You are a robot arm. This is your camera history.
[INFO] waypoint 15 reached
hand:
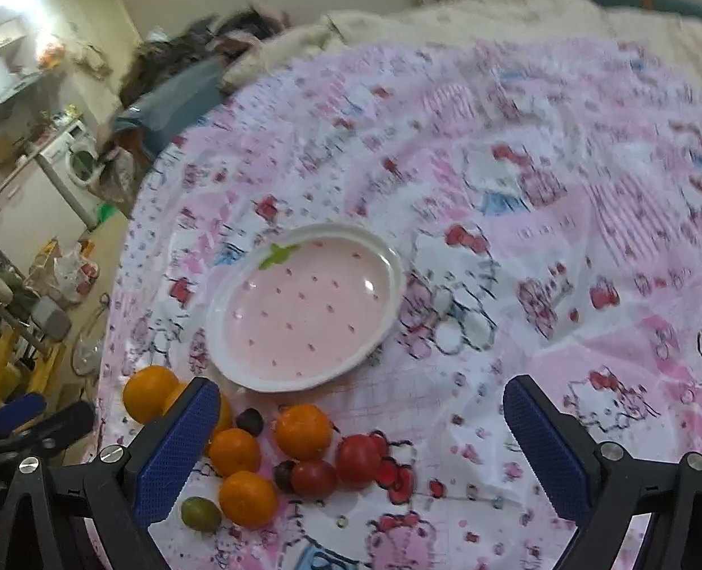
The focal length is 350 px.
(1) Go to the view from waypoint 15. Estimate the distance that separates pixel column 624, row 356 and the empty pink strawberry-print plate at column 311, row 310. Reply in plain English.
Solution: The distance is about 28.5 centimeters.
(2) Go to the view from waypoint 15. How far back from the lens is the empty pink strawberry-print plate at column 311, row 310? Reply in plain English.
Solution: The empty pink strawberry-print plate at column 311, row 310 sits about 33.9 centimeters away.
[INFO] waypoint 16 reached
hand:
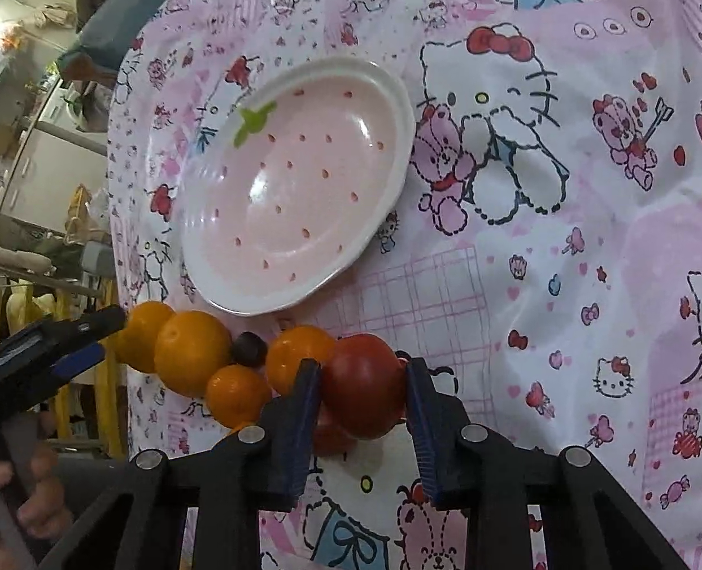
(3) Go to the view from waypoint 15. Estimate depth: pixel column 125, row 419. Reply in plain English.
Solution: That's 28.8 centimeters.
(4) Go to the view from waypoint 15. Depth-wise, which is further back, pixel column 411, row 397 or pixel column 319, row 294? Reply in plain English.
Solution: Pixel column 319, row 294 is deeper.
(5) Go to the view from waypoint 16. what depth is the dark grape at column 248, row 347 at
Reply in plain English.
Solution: 21.9 centimeters from the camera.
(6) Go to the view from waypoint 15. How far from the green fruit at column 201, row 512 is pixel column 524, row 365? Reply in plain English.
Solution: approx 27.1 centimeters
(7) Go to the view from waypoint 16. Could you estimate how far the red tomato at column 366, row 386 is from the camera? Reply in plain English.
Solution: Somewhere near 10.8 centimeters.
